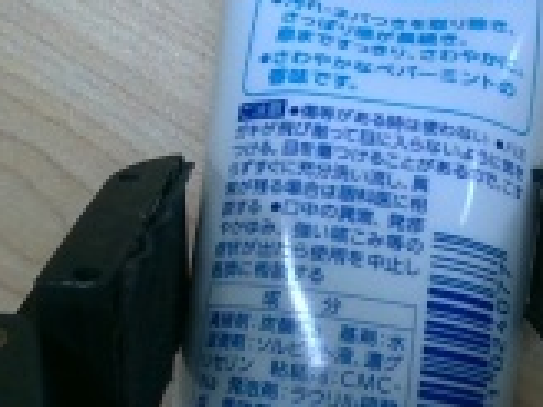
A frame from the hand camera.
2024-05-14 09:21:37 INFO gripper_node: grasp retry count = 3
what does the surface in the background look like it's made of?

it looks like light-coloured wood or a wood-effect laminate.

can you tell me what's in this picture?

it's a close-up of a white tube or bottle with blue japanese text, lying between black gripper fingers over a pale wood-look surface.

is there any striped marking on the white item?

yes, there's a barcode with dark blue stripes near its lower right side.

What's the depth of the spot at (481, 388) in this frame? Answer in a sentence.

In this image, the depth of the spot at (481, 388) is roughly 86mm.

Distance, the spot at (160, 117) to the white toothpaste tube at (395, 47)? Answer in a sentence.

From the spot at (160, 117) to the white toothpaste tube at (395, 47) it is 43mm.

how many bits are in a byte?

eight bits

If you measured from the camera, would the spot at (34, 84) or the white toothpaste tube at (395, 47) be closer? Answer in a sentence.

Between the spot at (34, 84) and the white toothpaste tube at (395, 47), the one that comes first in depth is the white toothpaste tube at (395, 47).

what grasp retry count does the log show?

the log shows a grasp retry count of 3.

